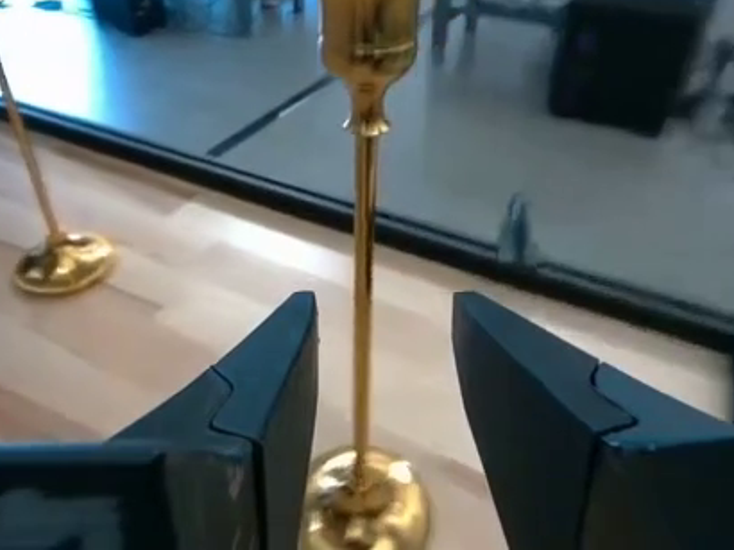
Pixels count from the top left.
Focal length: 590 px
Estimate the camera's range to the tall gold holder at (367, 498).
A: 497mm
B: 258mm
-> B
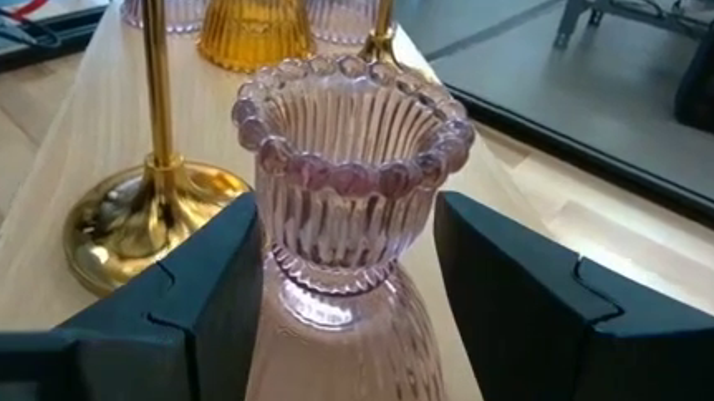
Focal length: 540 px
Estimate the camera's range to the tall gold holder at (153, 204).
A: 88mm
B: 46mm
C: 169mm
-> C
